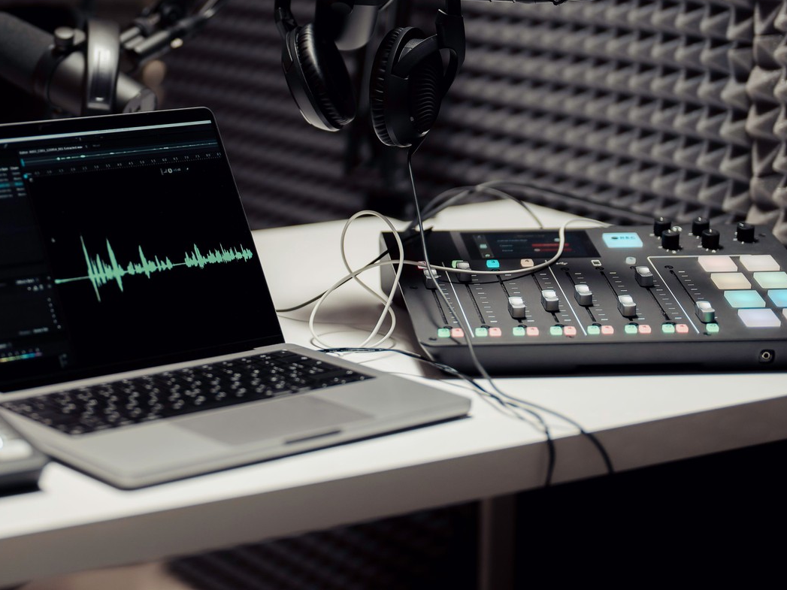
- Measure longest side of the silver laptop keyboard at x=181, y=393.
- 0.27 m
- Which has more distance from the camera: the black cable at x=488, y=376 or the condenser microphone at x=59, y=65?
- The condenser microphone
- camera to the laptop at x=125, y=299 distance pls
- 1.45 m
